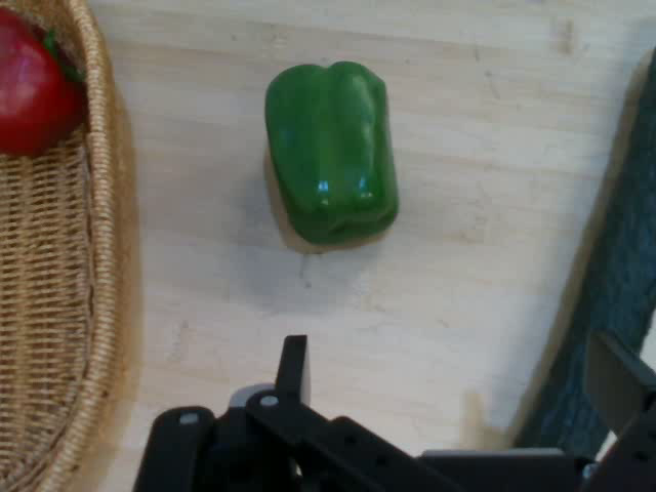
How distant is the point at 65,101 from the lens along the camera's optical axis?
0.336 m

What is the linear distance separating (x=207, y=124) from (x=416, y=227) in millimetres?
142

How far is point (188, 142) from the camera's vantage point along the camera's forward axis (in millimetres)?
374

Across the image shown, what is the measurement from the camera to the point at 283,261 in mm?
343

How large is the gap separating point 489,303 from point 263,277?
12.1 centimetres

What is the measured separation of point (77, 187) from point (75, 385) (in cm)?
11.3

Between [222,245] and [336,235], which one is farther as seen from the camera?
[222,245]

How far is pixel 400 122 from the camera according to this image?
359 millimetres

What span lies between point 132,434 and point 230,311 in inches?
3.16

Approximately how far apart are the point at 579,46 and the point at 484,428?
0.723 ft

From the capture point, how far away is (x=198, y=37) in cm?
39.5

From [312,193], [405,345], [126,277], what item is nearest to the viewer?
[312,193]

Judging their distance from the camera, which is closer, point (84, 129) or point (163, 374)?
point (163, 374)

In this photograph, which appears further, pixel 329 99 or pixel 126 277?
pixel 126 277

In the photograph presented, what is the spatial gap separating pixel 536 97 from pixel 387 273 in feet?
0.430

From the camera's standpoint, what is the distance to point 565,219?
1.078 ft

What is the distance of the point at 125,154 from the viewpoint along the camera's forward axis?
1.237 feet

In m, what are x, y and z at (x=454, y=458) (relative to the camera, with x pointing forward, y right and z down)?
(0.110, 0.022, 0.038)

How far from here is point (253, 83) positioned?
38.0cm

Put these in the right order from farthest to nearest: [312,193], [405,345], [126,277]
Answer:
[126,277]
[405,345]
[312,193]

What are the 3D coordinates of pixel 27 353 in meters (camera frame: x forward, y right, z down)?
(0.340, -0.164, 0.059)

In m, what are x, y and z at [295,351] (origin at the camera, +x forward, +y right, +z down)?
(0.156, -0.008, 0.027)

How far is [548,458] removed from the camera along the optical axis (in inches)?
4.32
